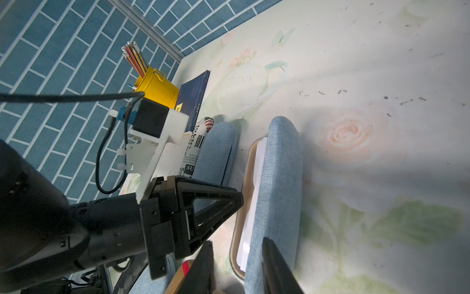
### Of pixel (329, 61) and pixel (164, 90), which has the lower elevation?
Pixel (329, 61)

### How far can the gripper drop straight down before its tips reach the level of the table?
~113 mm

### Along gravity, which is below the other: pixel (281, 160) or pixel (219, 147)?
Pixel (219, 147)

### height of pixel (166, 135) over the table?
~136 mm

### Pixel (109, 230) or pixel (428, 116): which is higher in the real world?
Pixel (109, 230)

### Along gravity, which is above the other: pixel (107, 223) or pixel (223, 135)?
Pixel (107, 223)

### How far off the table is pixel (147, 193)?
~133 mm

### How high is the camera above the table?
~198 mm

